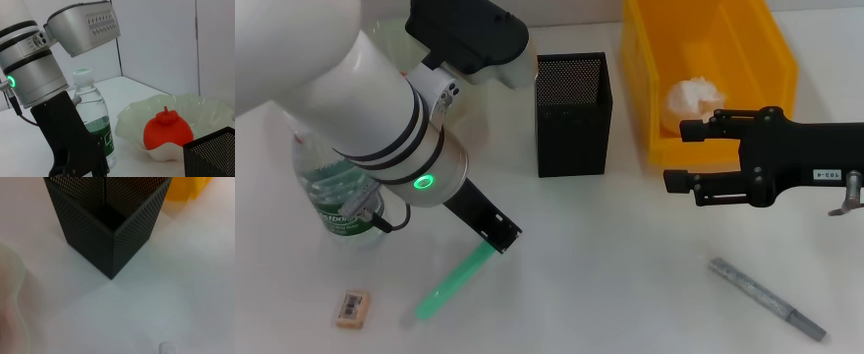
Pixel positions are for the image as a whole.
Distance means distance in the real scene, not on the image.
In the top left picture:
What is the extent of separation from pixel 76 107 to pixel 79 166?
16.4 cm

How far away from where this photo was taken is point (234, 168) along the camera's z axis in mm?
339

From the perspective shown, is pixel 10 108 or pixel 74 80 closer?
pixel 74 80

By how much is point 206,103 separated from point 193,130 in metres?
0.066

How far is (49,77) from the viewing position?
0.275 m

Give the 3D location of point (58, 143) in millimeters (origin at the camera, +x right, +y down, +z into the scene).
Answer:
(-62, 59, 283)

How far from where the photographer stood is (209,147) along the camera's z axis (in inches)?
13.04

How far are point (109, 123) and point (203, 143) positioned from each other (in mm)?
178

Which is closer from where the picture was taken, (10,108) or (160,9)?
(160,9)

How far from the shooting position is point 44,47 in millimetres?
276

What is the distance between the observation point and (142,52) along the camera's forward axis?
32.07 inches

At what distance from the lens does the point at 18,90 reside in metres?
0.275

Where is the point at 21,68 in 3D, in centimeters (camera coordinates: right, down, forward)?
(-9.4, -2.0, 26.6)

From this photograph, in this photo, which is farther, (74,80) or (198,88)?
(198,88)

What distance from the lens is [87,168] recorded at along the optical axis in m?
0.295

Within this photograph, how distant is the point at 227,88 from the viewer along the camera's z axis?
555mm

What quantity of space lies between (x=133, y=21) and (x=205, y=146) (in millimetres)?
559
